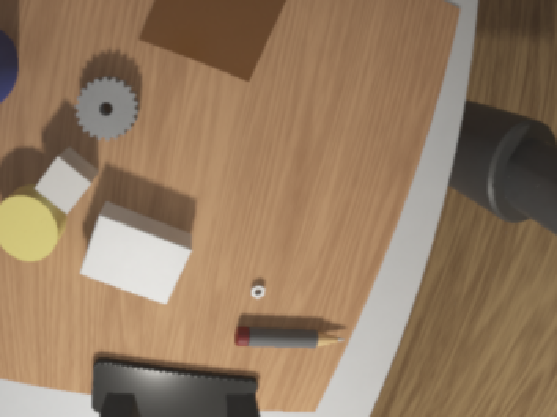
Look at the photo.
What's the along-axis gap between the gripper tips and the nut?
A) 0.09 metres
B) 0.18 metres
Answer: B
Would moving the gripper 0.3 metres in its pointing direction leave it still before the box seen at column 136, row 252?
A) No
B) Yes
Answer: A
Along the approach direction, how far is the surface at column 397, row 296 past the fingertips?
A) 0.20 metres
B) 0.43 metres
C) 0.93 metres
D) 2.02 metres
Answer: A
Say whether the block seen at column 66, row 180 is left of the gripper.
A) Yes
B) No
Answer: A
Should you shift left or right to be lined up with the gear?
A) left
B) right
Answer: A
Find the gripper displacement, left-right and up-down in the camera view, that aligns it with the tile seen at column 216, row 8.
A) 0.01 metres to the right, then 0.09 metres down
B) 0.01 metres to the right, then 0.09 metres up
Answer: B
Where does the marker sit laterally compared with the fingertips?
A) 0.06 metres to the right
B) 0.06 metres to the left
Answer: A
